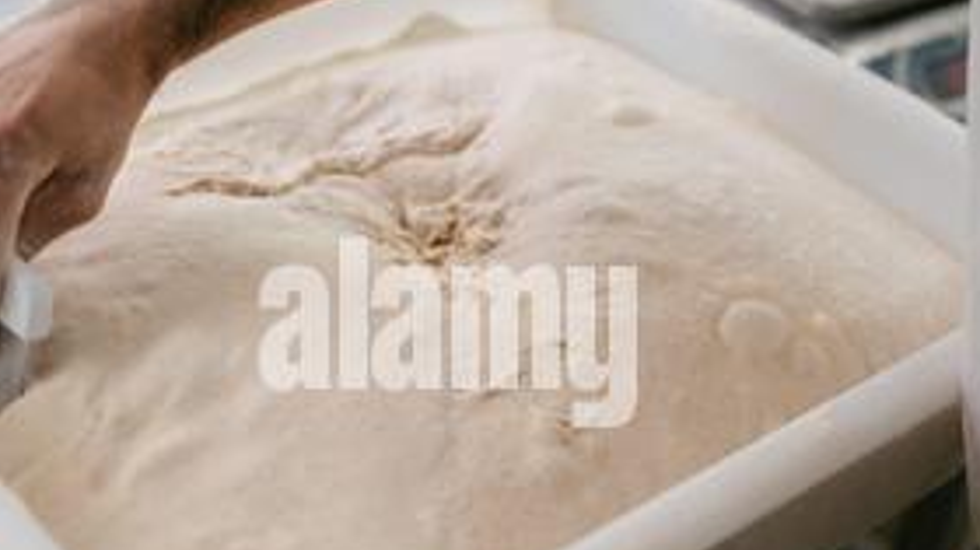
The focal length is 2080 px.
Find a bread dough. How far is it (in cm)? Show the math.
Position in the image: (428, 471)
Edge pixels: (8, 478), (862, 197)
Span in the image = sqrt((862 - 8)**2 + (478 - 197)**2) = 899 px
True span ~ 42.1 cm
Distance = focal length * true span / span in the image = 2080 * 42.1 / 899 = 97.4 cm
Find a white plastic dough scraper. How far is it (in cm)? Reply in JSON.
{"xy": [5, 355], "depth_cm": 93.3}
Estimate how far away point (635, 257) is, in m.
0.998
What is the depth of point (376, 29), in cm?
122.4
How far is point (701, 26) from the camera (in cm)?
118.6
